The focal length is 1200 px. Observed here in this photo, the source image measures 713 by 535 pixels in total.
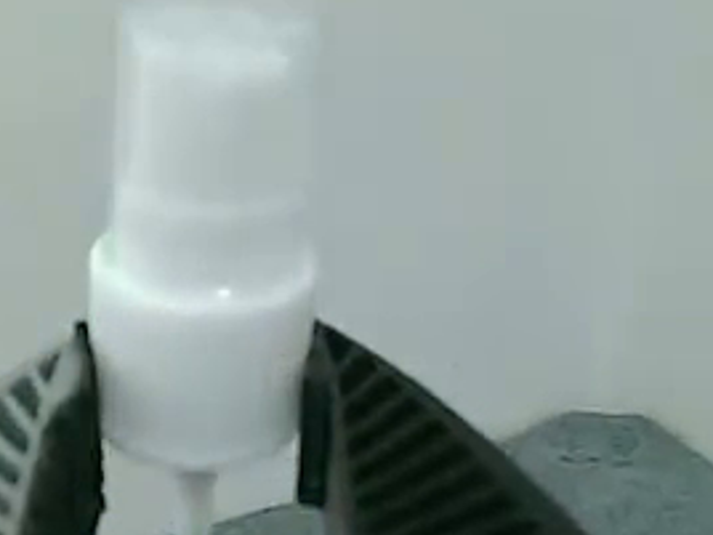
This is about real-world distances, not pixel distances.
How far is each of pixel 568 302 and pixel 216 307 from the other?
0.792 meters

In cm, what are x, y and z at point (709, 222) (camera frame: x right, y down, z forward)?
(23.8, -3.2, 84.3)

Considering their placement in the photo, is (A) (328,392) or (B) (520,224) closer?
(A) (328,392)

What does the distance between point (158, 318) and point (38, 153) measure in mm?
483

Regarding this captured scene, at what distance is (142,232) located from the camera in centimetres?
11.9

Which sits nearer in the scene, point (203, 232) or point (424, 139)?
point (203, 232)

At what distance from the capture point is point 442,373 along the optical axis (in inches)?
32.39

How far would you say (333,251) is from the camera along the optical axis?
728 millimetres

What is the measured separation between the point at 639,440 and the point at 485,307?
0.155m

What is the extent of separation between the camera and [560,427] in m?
0.900

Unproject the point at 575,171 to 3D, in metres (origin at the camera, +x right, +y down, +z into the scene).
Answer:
(0.154, -0.068, 0.859)

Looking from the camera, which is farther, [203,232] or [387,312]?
[387,312]

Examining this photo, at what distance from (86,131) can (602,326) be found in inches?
18.64

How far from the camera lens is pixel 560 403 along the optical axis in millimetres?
919

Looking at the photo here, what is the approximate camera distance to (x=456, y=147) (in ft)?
2.539

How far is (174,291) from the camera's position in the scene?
121mm

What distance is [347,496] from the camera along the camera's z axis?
0.345 feet

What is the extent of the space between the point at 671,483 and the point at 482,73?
30.1cm

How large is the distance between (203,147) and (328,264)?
0.615 m

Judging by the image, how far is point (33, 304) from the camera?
1.976 feet

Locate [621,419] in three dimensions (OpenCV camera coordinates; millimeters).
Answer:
(192, 109, 918)
